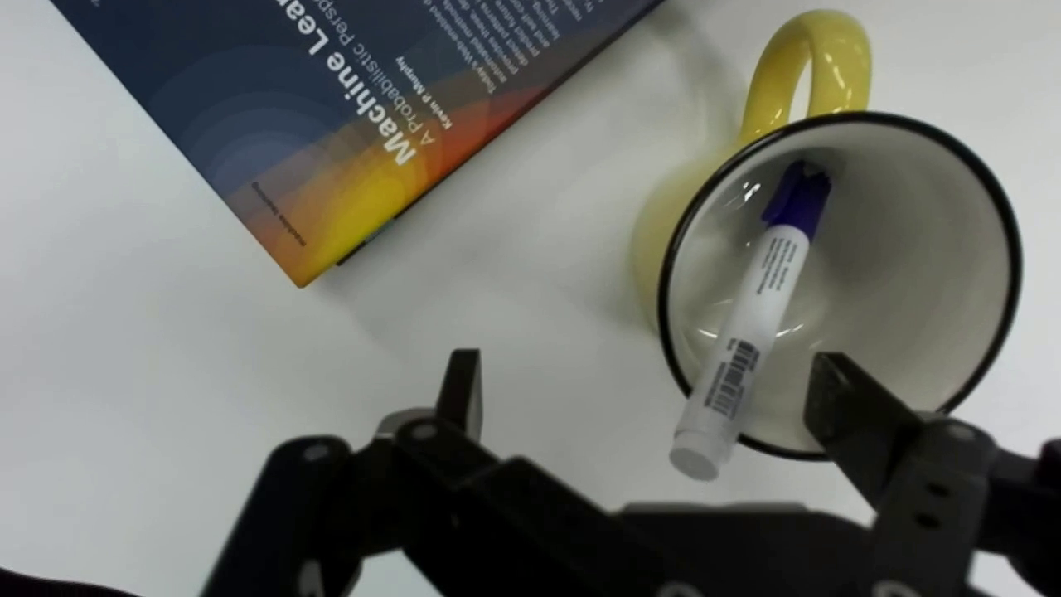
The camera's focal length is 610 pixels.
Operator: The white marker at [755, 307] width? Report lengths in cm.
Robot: 1.4 cm.
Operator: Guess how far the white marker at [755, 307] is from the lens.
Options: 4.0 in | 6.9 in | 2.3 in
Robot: 6.9 in
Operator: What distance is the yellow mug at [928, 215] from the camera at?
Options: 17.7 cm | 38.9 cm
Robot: 17.7 cm
